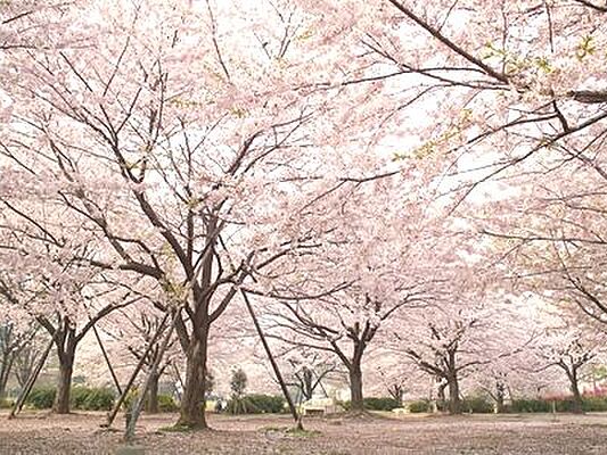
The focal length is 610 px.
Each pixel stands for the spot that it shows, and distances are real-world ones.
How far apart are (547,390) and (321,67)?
42708 millimetres

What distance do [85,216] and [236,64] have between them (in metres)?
4.45

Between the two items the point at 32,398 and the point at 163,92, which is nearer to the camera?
the point at 163,92

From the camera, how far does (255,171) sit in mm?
11290

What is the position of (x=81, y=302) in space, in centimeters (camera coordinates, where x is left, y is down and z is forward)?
(478, 161, 1325)

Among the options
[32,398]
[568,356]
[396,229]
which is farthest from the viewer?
[568,356]

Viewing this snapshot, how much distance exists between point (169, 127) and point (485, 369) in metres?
22.6

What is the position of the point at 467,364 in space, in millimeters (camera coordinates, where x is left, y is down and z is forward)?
(-7359, 6158, 27588)

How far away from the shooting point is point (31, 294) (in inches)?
677

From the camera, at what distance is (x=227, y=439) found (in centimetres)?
1039

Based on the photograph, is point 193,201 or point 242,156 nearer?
point 193,201

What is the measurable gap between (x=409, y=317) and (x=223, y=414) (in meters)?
11.5

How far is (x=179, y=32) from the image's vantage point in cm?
1079

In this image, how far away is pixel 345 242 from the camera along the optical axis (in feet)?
40.3

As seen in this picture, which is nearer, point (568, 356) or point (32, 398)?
point (32, 398)

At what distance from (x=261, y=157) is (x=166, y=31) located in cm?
291

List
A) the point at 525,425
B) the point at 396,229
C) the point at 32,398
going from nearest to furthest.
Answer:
the point at 396,229
the point at 525,425
the point at 32,398

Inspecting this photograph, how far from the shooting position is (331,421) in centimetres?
1784

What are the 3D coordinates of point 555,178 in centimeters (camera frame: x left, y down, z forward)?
(-418, -82, 1021)

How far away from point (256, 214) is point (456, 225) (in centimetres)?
431

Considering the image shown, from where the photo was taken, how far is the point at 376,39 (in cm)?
519

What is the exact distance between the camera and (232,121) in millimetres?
11220

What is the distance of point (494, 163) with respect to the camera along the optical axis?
5.42 m
